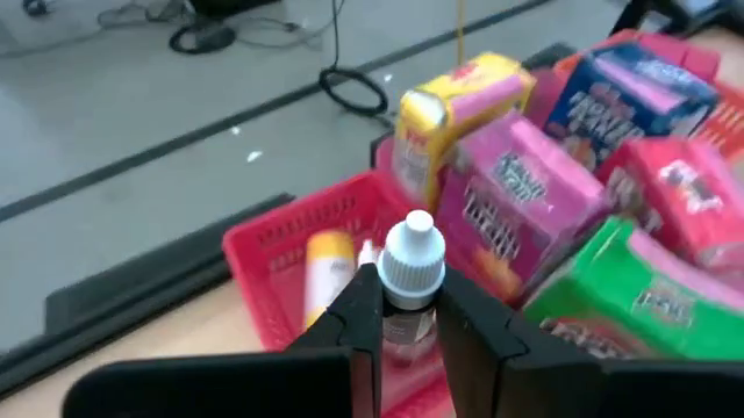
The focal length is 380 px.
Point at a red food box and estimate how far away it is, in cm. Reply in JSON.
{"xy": [667, 179], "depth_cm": 17.7}
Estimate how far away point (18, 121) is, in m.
1.516
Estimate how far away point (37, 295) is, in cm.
111.4
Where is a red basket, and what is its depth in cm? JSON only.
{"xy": [360, 207], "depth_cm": 27.6}
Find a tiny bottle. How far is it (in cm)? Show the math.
Position in the image: (412, 257)
Endpoints: (383, 286), (440, 286)
Size in pixels = 440 - 383 = 57 px
Physical size ≈ 1.4 cm
Distance from the camera = focal length * physical size / size in pixels = 380 * 1.4 / 57 = 9.3 cm
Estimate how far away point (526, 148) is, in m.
0.189
